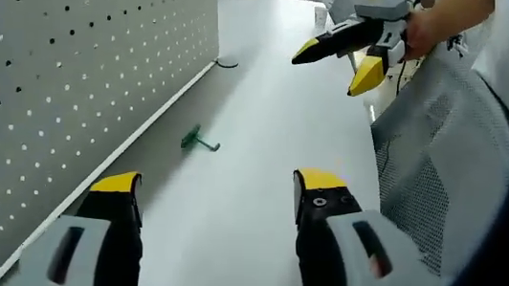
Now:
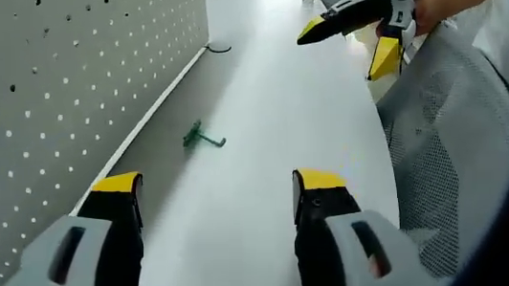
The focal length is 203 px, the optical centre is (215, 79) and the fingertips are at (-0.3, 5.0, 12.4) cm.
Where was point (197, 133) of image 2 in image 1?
[195, 137]
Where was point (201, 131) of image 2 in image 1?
[199, 136]
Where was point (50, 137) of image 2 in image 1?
[49, 134]
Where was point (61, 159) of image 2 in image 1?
[56, 155]
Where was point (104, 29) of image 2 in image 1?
[121, 36]
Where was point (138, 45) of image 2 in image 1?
[150, 53]
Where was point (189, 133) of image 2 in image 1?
[187, 136]
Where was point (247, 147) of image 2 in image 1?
[243, 153]
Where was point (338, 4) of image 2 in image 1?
[334, 27]
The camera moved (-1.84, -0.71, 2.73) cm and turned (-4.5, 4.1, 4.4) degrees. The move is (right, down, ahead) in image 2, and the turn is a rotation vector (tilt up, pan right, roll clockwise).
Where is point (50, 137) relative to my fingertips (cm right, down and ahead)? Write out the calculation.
Match in image 1: (49, 134)
Lens distortion: too large to triangulate
Depth ≈ 13.4 cm
Right of the camera ≈ -15.2 cm
Down from the camera ≈ 5.3 cm
From the fingertips = (right, down, depth) − fingertips = (-15.2, 5.3, 13.4) − (-0.3, 5.0, 12.4) = (-14.9, 0.3, 1.0) cm
Between the fingers? no
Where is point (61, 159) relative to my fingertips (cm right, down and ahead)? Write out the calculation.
Match in image 1: (56, 155)
Lens distortion: too large to triangulate
Depth ≈ 14.5 cm
Right of the camera ≈ -15.1 cm
Down from the camera ≈ 7.8 cm
From the fingertips = (right, down, depth) − fingertips = (-15.1, 7.8, 14.5) − (-0.3, 5.0, 12.4) = (-14.8, 2.8, 2.1) cm
Between the fingers? no
